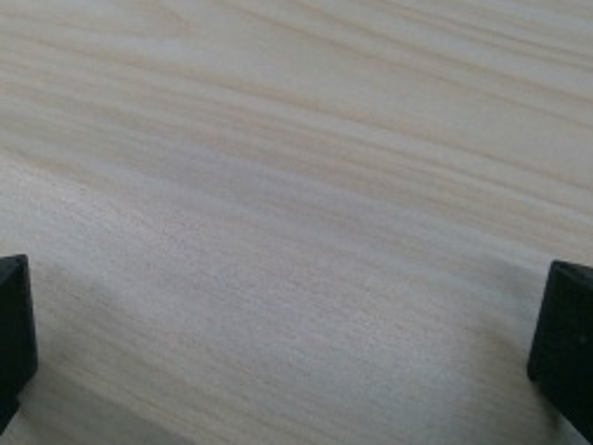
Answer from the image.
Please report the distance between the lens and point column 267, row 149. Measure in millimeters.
approx. 162 millimeters
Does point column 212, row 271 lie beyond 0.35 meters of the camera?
no
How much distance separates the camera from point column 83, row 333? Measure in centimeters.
approx. 13.0 centimeters
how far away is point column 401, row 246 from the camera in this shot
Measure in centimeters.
approx. 15.0 centimeters
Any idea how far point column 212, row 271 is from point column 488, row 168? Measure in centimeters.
approx. 9.0 centimeters
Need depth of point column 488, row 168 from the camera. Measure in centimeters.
approx. 16.6 centimeters
